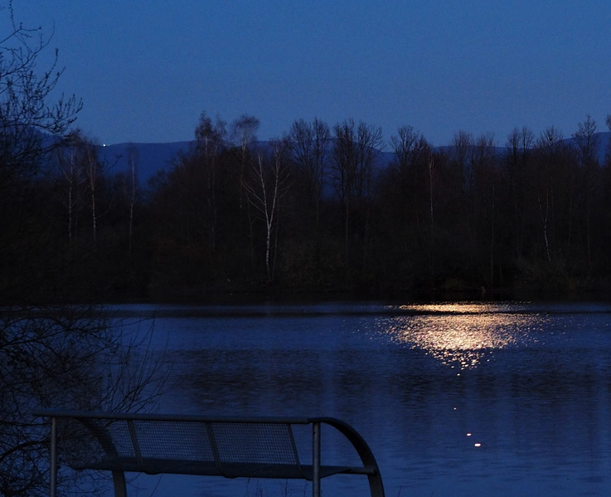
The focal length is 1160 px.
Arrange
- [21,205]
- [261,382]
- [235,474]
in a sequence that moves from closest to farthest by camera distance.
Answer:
[235,474], [21,205], [261,382]

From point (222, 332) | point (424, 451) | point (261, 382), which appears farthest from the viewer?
point (222, 332)

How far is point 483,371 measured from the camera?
3219 cm

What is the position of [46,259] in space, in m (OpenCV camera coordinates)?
(-3.05, 0.12, 14.02)

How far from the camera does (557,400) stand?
2519cm

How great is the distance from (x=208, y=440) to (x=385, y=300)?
69.2 meters

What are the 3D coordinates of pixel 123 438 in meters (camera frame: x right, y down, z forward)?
(-2.16, 2.26, 14.19)

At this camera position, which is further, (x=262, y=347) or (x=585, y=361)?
(x=262, y=347)

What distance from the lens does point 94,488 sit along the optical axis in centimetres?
1631

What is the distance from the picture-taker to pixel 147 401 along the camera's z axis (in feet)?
52.1

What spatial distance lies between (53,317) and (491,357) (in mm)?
24306

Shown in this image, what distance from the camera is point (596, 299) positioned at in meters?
73.3

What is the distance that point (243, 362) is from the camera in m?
36.4

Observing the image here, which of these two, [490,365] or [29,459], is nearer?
[29,459]

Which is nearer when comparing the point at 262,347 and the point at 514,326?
the point at 262,347

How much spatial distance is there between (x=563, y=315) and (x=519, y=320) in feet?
13.0

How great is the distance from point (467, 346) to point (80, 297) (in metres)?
28.0

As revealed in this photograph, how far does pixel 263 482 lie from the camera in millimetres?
15451

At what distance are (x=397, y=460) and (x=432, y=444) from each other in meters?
1.70

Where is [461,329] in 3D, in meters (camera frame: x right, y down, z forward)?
(6.66, 3.47, 49.43)

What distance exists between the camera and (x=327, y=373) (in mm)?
32480

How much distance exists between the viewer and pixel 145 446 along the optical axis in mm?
9647

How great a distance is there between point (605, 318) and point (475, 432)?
35.5m
